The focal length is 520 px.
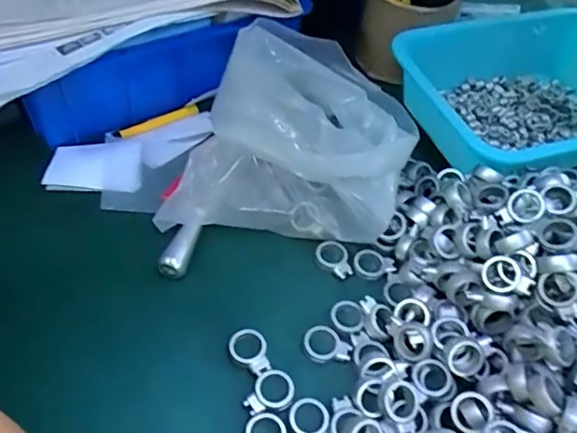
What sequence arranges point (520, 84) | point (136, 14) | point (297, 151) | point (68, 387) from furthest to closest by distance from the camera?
1. point (520, 84)
2. point (136, 14)
3. point (68, 387)
4. point (297, 151)

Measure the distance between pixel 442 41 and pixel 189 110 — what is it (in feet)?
0.90

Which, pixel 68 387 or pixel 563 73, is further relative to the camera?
pixel 563 73

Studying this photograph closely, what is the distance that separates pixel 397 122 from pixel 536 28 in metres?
0.34

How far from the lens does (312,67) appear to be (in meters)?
0.41

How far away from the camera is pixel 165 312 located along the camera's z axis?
39.8 cm

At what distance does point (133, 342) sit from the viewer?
39.3 cm

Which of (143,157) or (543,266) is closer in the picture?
(543,266)

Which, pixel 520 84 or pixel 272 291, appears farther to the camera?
pixel 520 84

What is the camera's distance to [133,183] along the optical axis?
469 mm

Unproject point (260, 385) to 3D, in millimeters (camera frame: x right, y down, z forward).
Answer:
(-19, 112, 348)

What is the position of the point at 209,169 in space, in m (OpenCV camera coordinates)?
(-0.061, -0.037, 0.408)

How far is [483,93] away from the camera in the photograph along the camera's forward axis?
56.1cm

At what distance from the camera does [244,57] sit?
1.248ft

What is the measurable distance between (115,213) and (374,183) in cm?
21.6

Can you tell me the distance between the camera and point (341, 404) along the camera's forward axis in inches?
13.61

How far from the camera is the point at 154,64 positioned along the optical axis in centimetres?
46.7

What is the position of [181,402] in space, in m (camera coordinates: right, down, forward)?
(-0.074, 0.128, 0.361)

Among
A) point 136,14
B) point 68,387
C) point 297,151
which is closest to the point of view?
point 297,151

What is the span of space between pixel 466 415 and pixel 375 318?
8.6 centimetres

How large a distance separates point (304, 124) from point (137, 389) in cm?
22.2

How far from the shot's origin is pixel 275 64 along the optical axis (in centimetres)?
40.2

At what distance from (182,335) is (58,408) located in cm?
9.9
